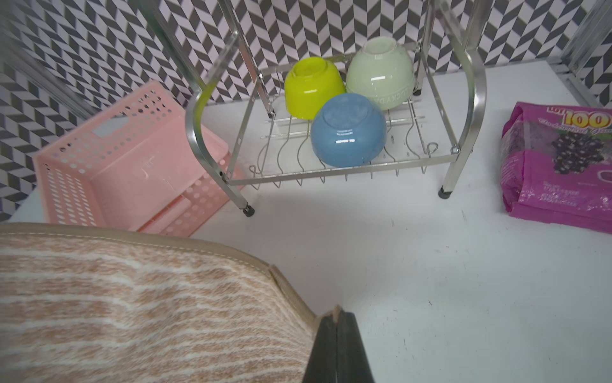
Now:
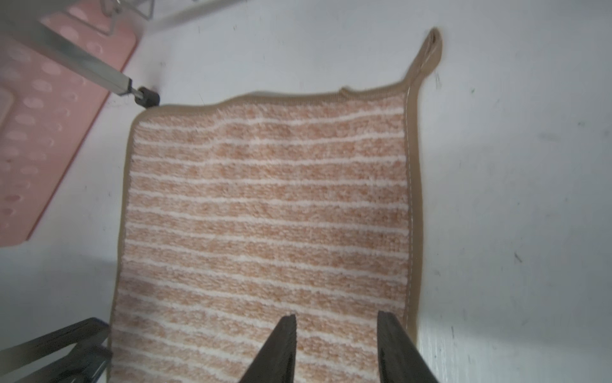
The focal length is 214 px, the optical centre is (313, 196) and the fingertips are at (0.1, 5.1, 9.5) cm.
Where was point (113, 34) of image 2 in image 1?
[233, 178]
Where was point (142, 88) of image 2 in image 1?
[248, 206]
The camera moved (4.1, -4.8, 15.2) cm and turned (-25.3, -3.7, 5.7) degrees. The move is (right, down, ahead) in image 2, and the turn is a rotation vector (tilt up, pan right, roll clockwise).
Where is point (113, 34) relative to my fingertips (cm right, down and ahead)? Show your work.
Same point in image 1: (233, 178)
Lens distortion: small
With the camera's turn undone = (233, 178) rotated by (25.3, 3.7, -5.7) degrees = (232, 83)
Disparity in x = 232 − 113 = 119 px
Pixels from centre = 232 − 313 = -81 px
Depth = (focal length × move right − pixels from centre × move ahead) / disparity = (214 × 4.1 − (-81) × 15.2) / 119 = (877.4 − (-1231.2)) / 119 = 2108.6 / 119 = 17.7 cm
Right of the camera ≈ -16.6 cm
Down from the camera ≈ -12.5 cm
From the fingertips = (right, down, depth) − fingertips = (-16.6, -12.5, 17.7) − (0.1, 5.1, 9.5) = (-16.7, -17.6, 8.2) cm
Is that point where the fingertips would close? no
